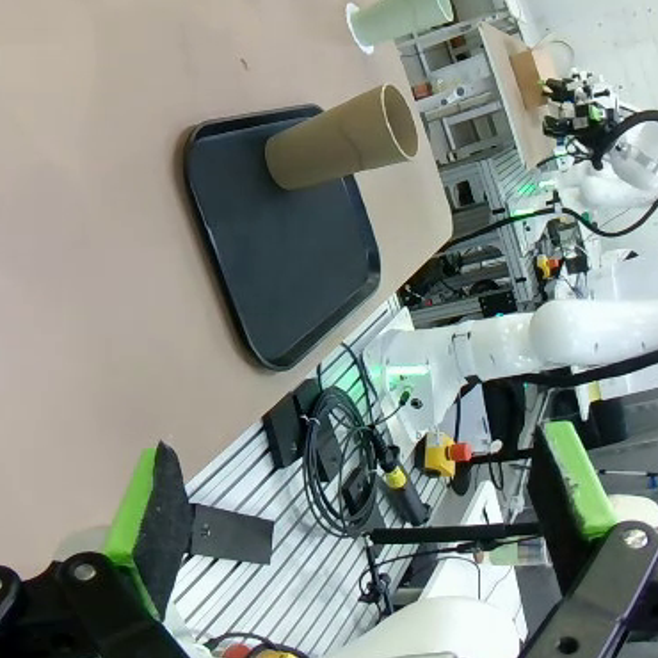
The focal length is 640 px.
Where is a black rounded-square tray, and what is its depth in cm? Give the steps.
Position in the image: (296, 262)
Endpoints: (245, 116), (324, 335)
Apparent size = √((324 − 245)² + (335 − 116)²) = 233 px
True size ≈ 26.5 cm
Distance from the camera = focal length × true size ÷ apparent size = 640 × 26.5 ÷ 233 = 72.8 cm
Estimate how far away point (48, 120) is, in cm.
47.3
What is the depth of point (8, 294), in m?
0.41
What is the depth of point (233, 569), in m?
0.73
